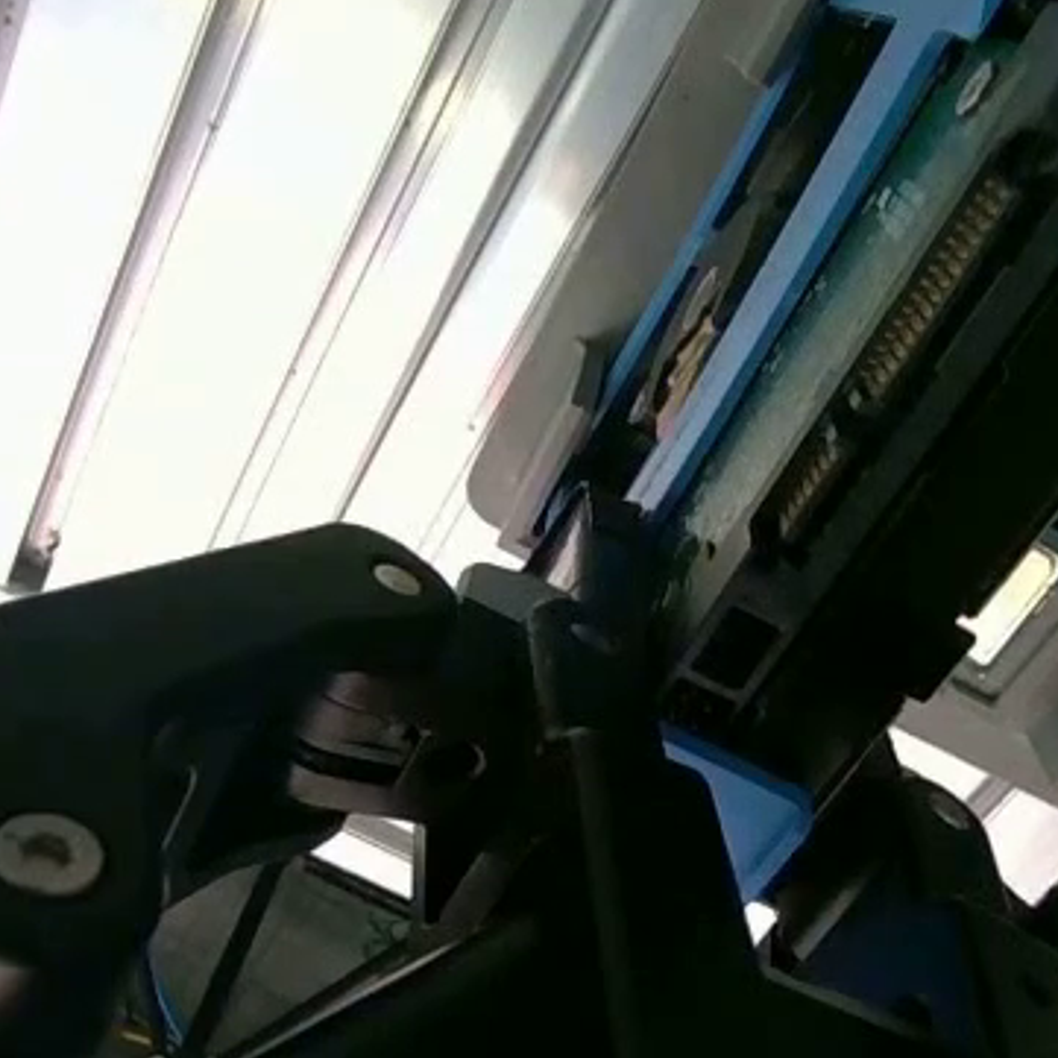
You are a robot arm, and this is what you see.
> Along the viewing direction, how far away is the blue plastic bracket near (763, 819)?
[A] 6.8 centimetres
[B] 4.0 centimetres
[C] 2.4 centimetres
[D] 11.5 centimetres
D
